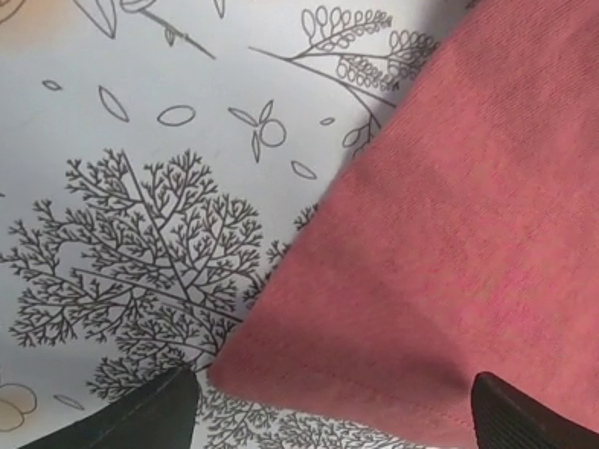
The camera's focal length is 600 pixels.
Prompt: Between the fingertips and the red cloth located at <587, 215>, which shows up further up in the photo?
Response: the red cloth located at <587, 215>

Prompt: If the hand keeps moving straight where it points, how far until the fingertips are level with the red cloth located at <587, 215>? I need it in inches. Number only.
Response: 1.4

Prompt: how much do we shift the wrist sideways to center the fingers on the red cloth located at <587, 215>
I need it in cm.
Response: right 6.7

